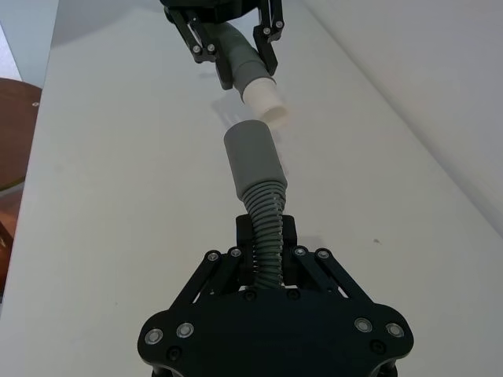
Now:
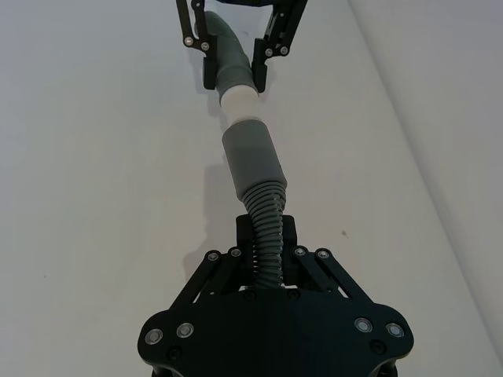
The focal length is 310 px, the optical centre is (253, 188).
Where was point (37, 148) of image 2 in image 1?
[94, 214]
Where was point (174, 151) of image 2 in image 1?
[199, 198]
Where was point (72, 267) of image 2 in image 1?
[128, 300]
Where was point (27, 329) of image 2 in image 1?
[97, 351]
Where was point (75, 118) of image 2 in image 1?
[119, 187]
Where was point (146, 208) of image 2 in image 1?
[181, 246]
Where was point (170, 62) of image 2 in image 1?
[186, 132]
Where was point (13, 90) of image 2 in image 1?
[75, 177]
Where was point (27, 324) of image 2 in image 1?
[97, 347]
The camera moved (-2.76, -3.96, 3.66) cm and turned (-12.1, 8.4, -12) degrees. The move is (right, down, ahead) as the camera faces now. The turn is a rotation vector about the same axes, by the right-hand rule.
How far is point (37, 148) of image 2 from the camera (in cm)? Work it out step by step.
Same point in image 1: (94, 214)
Lens distortion: small
With the camera's turn undone = (94, 214) rotated by (12.1, -8.4, 12) degrees = (33, 105)
Disparity in y = 105 - 148 = -43 px
Pixels from centre = 105 - 188 = -83 px
Depth = (focal length * move down - pixels from centre * move ahead) / disparity = (310 * (-3.96) - (-83) * 3.66) / (-43) = (-1227.6 - (-303.78)) / (-43) = -923.82 / (-43) = 21.5 cm
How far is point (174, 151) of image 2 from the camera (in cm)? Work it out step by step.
Same point in image 1: (199, 198)
Lens distortion: small
With the camera's turn undone = (199, 198) rotated by (12.1, -8.4, 12) degrees = (155, 114)
Disparity in y = 114 - 151 = -37 px
Pixels from centre = 114 - 188 = -74 px
Depth = (focal length * move down - pixels from centre * move ahead) / disparity = (310 * (-3.96) - (-74) * 3.66) / (-37) = (-1227.6 - (-270.84)) / (-37) = -956.76 / (-37) = 25.9 cm
